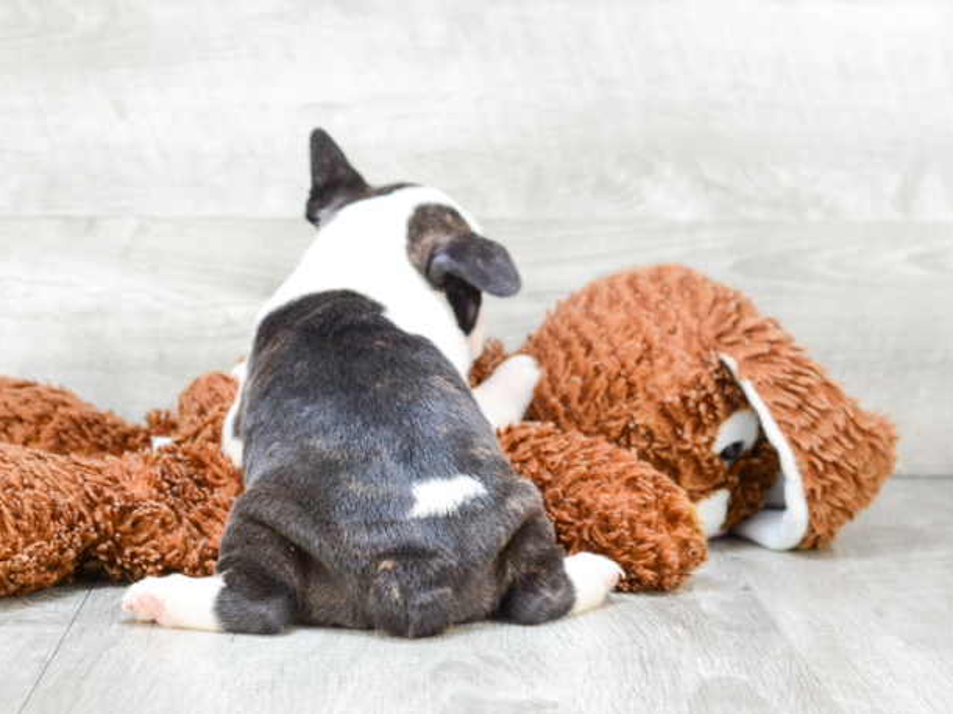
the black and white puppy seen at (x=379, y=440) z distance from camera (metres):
0.84
